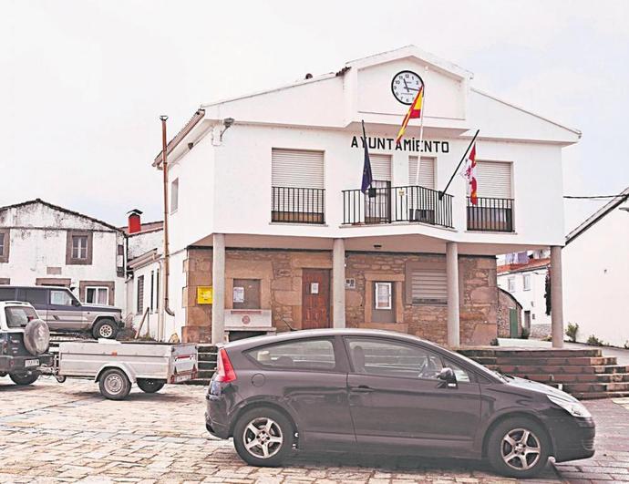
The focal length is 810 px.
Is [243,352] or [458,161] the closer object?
[243,352]

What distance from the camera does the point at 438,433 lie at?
8195 millimetres

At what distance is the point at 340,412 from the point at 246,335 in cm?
1368

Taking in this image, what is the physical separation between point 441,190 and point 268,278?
5.24 metres

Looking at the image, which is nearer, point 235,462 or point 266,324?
point 235,462

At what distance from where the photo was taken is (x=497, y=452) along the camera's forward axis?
8.16 meters

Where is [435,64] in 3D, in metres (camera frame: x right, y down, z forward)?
(3.10, -4.57, 20.81)

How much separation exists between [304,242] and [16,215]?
18604 mm

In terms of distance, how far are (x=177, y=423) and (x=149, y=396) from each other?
12.4 ft

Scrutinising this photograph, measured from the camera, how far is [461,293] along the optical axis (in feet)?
76.3

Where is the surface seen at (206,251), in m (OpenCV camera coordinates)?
(-2.95, 0.25, 22.14)

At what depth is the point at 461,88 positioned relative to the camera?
21078 millimetres

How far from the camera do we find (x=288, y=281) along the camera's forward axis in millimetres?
22266

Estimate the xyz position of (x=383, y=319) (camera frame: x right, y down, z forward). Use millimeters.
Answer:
(1944, 2189, 22875)

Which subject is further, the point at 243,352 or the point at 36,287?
the point at 36,287

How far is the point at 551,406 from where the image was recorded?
8242 mm

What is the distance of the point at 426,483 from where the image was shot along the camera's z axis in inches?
306

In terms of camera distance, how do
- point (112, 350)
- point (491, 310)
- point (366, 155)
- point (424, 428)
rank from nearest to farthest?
1. point (424, 428)
2. point (112, 350)
3. point (366, 155)
4. point (491, 310)

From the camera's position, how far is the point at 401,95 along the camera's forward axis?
20.6 metres

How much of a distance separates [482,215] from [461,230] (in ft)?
3.01

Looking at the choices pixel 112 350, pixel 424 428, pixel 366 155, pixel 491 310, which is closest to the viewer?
pixel 424 428

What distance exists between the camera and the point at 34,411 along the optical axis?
41.0 ft

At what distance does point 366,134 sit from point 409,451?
13.4 m
